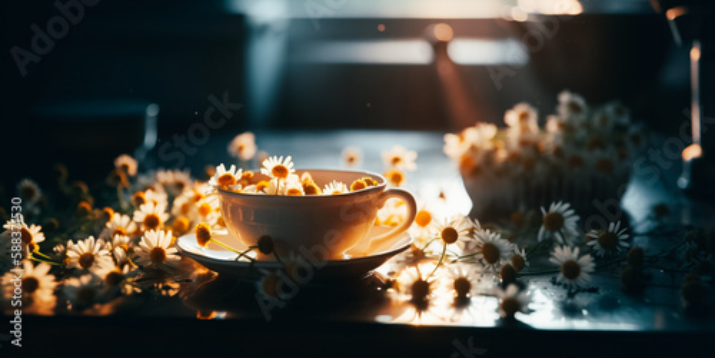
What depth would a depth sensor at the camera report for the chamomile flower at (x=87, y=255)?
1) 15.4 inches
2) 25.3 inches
2
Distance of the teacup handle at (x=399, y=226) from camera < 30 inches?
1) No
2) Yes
2
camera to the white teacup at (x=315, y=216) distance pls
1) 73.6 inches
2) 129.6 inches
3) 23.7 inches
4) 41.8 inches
3
